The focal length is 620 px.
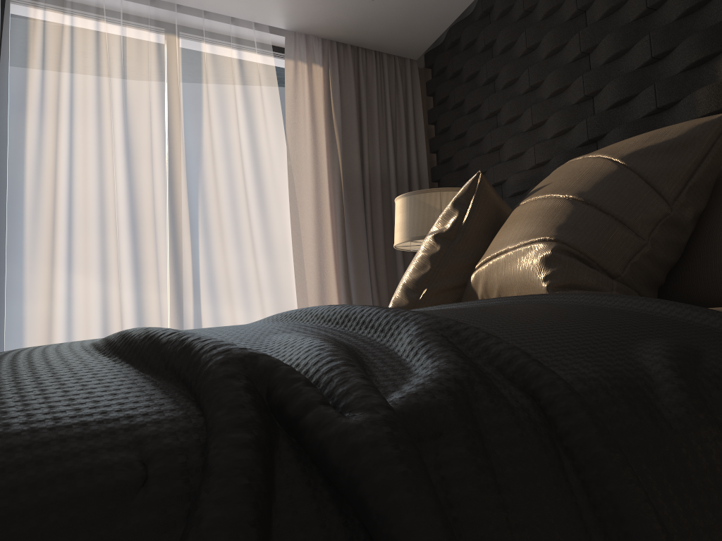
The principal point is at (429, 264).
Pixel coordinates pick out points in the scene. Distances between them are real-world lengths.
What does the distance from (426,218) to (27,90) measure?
209 centimetres

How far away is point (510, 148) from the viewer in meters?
3.25

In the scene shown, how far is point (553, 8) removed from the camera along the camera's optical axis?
2.94 metres

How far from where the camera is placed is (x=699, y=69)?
220cm

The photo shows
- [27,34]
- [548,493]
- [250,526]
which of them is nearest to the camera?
[250,526]

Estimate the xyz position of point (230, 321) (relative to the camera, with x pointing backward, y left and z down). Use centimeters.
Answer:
(-344, 110, 32)

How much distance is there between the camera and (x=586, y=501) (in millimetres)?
297

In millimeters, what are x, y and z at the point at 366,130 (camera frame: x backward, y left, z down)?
(-4029, 403, -869)

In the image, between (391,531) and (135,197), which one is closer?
(391,531)

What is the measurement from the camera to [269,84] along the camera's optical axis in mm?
3773

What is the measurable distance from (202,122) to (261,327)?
3250mm

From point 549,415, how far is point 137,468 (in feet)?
0.64

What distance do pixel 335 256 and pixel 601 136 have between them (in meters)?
1.84

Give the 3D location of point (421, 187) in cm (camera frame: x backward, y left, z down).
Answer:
(-422, 5, -53)

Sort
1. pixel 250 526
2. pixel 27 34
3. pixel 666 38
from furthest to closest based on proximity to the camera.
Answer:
pixel 27 34 > pixel 666 38 > pixel 250 526

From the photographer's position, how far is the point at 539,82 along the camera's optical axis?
3055 mm

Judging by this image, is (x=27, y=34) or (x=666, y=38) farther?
(x=27, y=34)

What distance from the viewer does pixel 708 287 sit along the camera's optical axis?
1.24 metres

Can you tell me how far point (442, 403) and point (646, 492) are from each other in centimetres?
11

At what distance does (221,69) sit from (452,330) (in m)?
3.61

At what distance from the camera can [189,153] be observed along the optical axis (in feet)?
11.4

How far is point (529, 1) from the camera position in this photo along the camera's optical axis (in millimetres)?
3104
